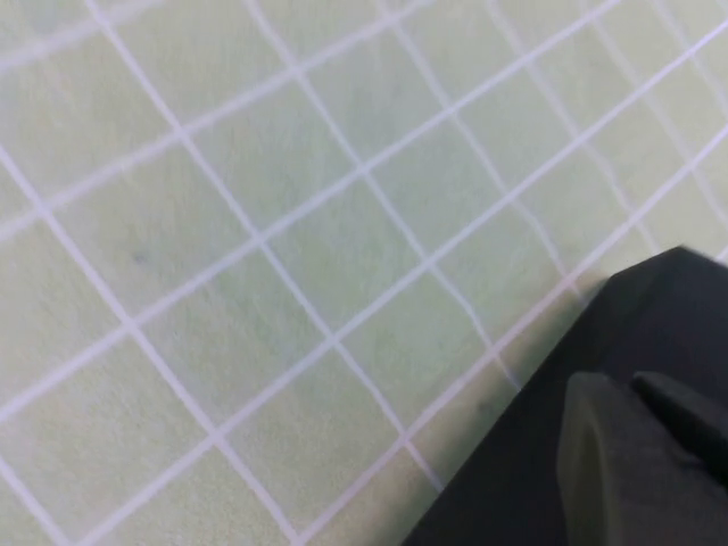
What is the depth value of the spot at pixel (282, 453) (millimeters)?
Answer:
about 205mm
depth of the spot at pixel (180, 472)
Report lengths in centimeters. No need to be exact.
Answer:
about 19cm
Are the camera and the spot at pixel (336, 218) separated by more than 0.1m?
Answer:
yes
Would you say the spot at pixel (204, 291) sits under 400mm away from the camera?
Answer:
yes
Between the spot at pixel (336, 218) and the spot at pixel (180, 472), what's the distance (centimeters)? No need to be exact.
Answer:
about 9cm
